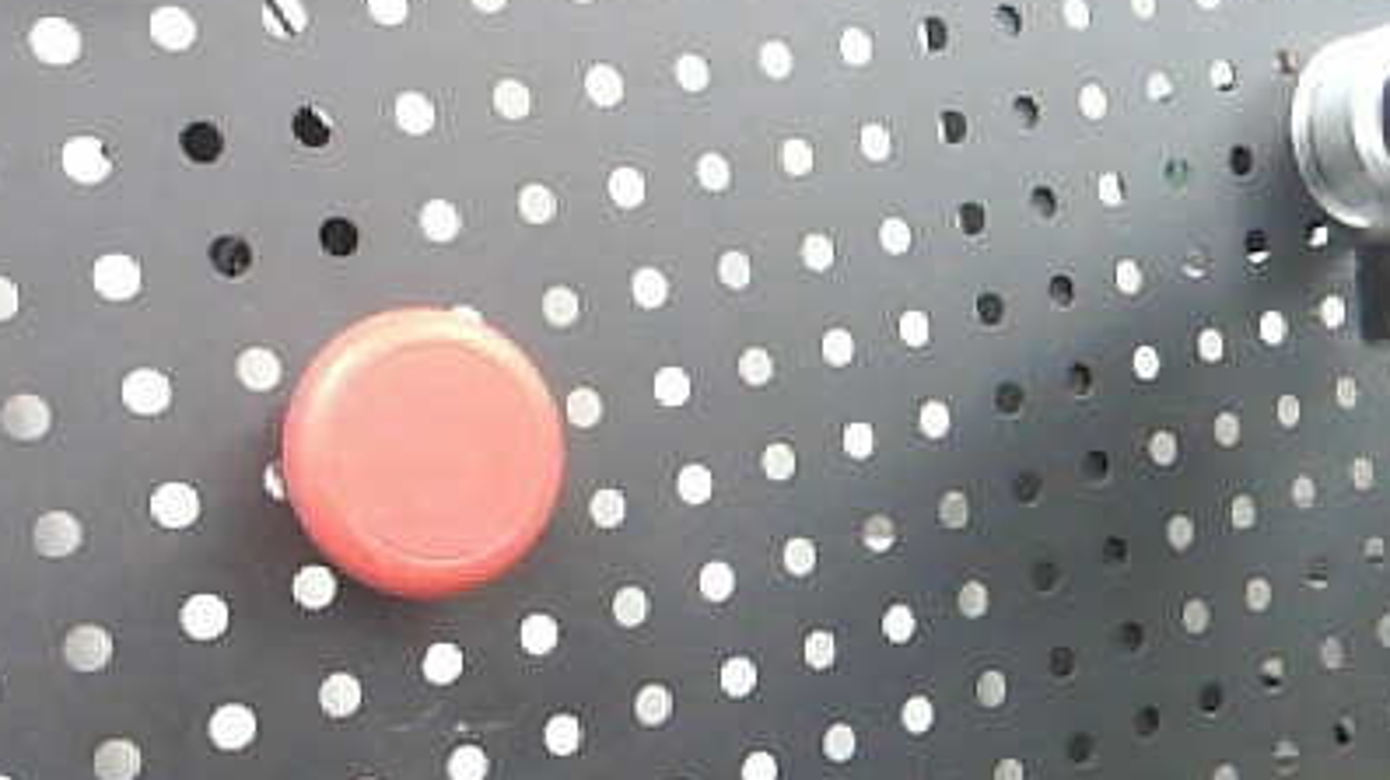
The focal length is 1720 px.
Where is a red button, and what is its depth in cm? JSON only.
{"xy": [421, 459], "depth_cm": 24.0}
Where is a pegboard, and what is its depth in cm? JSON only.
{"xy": [828, 92], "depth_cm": 29.1}
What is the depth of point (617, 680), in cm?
27.5
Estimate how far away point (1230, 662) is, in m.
0.334
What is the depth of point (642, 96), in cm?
27.5
